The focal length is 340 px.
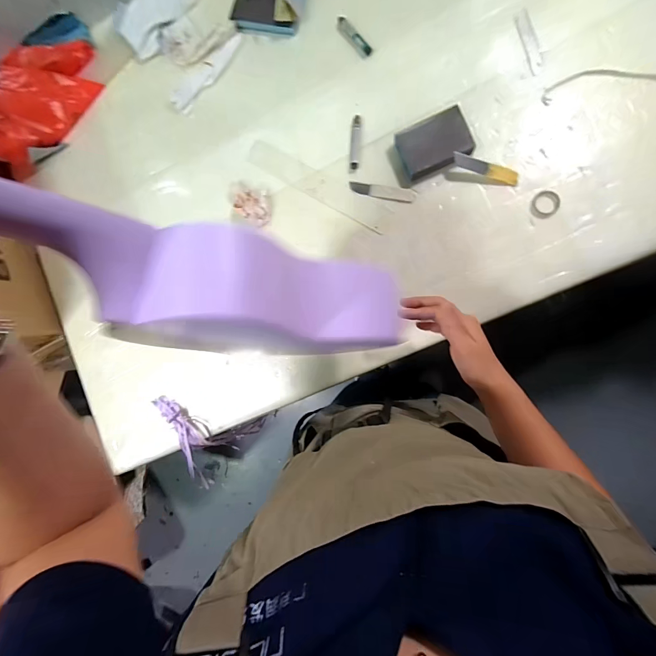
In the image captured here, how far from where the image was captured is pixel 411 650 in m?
0.152

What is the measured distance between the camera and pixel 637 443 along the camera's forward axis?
114.9cm

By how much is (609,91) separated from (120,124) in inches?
30.65

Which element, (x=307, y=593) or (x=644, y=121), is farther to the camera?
(x=644, y=121)

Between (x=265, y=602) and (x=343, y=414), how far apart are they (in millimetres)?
305

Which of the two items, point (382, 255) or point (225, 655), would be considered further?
point (382, 255)

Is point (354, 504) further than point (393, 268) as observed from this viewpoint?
No

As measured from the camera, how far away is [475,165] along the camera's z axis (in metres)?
0.504

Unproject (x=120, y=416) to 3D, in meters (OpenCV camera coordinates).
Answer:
(-0.364, 0.155, 0.598)

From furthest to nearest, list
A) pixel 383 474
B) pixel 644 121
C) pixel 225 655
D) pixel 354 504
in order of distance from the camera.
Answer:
pixel 644 121, pixel 383 474, pixel 354 504, pixel 225 655

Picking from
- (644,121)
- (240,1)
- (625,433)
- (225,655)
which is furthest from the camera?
(625,433)

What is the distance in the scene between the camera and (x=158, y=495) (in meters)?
1.348

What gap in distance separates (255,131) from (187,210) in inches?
6.84

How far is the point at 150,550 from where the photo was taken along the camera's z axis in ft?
4.313

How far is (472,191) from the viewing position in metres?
0.517

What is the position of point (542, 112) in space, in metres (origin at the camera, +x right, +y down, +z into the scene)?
(0.316, -0.318, 0.500)

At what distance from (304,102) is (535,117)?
1.167ft

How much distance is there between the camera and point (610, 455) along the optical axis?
46.94 inches

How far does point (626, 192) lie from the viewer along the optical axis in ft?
1.561

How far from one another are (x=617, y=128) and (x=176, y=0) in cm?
74.7

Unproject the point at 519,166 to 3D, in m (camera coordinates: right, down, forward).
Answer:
(0.284, -0.239, 0.503)

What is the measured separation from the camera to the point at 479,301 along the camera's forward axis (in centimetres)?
51.4

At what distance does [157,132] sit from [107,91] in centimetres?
15.8
